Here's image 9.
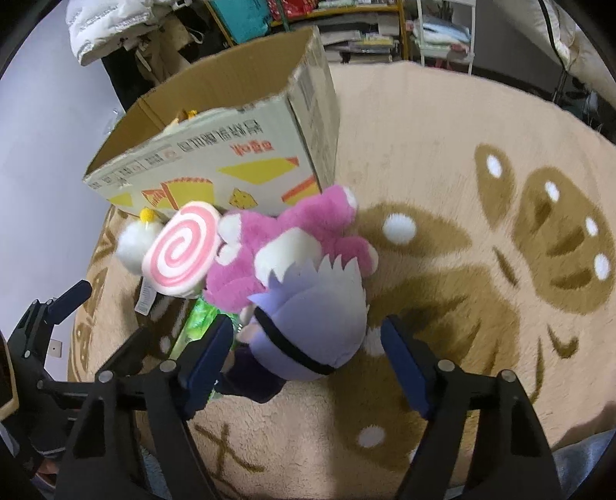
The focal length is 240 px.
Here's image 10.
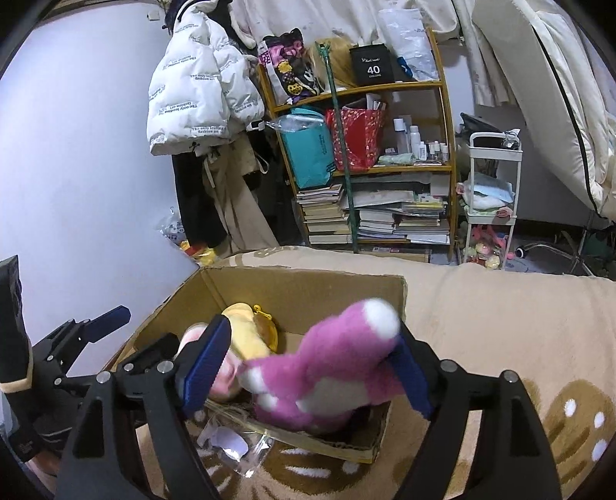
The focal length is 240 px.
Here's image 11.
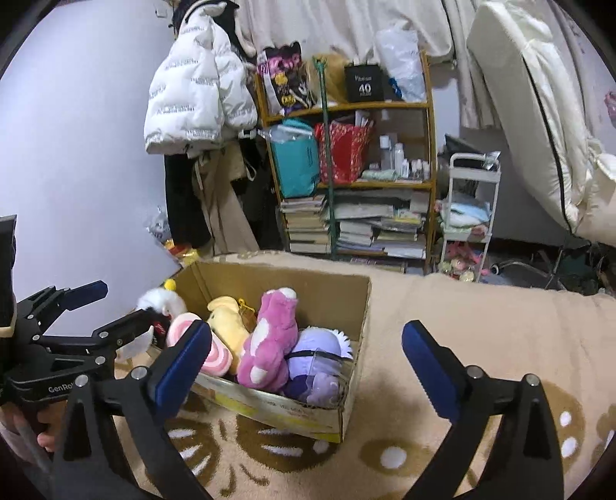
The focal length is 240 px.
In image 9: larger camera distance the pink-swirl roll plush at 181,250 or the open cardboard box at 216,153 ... the pink-swirl roll plush
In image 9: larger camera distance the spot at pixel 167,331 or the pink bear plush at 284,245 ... the spot at pixel 167,331
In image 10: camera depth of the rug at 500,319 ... 9.0 inches
